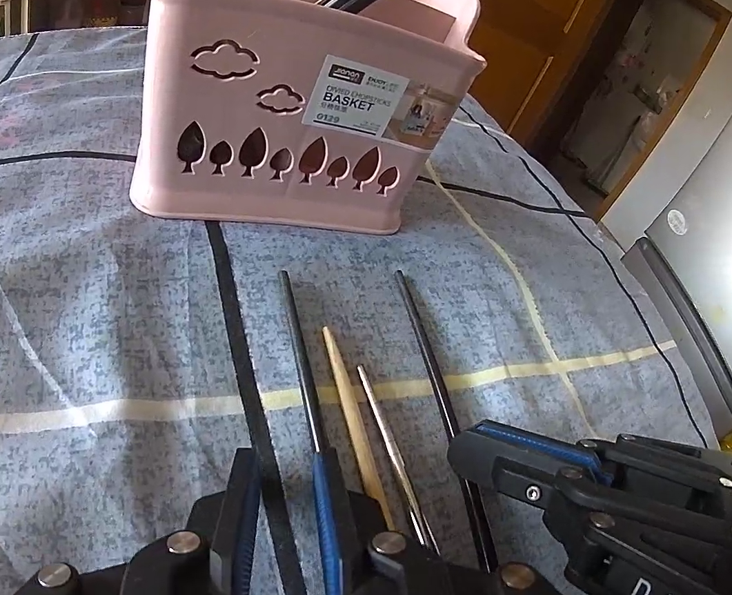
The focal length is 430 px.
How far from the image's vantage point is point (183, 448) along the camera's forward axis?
0.382 feet

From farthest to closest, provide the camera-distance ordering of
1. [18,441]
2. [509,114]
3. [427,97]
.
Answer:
[509,114], [427,97], [18,441]

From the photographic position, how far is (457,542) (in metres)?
0.131

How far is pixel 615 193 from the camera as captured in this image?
2.526 metres

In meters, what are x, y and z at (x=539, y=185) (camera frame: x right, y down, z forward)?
(0.182, -0.118, 0.405)

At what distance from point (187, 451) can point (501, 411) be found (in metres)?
0.133

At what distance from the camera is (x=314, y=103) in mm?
168

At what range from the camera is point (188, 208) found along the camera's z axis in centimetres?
18.6

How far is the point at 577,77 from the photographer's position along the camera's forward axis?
2.549 metres

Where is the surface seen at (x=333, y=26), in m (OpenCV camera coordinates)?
(-0.007, -0.106, 0.141)

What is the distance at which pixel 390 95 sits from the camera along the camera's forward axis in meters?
0.174

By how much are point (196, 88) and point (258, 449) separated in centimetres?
14.0

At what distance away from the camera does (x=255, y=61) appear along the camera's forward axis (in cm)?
14.5

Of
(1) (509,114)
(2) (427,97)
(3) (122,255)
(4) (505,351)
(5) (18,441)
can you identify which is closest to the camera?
(5) (18,441)

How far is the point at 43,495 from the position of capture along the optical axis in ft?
0.282

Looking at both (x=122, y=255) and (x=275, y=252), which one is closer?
(x=122, y=255)

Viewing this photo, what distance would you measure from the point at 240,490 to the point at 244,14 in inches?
6.20

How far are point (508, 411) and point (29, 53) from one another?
486 mm

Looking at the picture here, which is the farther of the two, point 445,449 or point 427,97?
point 427,97

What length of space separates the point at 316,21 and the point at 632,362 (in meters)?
0.289

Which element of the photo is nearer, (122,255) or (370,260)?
(122,255)

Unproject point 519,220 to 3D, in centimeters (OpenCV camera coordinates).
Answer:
(12.4, -6.3, 32.1)

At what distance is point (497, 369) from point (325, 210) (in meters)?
0.116
